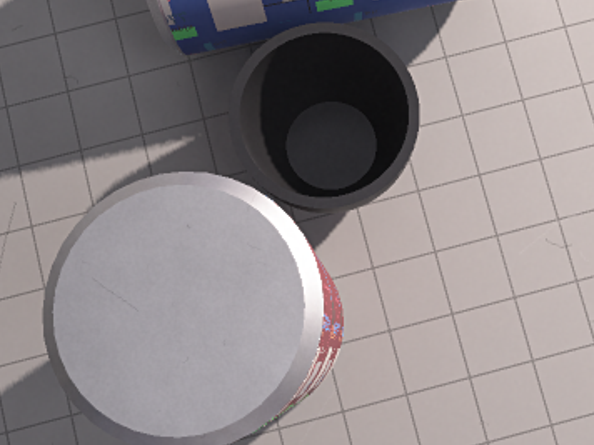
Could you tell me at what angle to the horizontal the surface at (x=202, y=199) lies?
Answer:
Approx. 0°
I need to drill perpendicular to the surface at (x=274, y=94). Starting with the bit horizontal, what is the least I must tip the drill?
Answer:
Approx. 17°
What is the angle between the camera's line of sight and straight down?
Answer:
Approx. 10°
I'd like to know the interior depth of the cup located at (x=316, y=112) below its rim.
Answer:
Approx. 43 mm
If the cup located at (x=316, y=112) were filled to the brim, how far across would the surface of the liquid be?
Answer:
Approx. 56 mm
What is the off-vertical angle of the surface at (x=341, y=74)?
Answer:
Approx. 20°
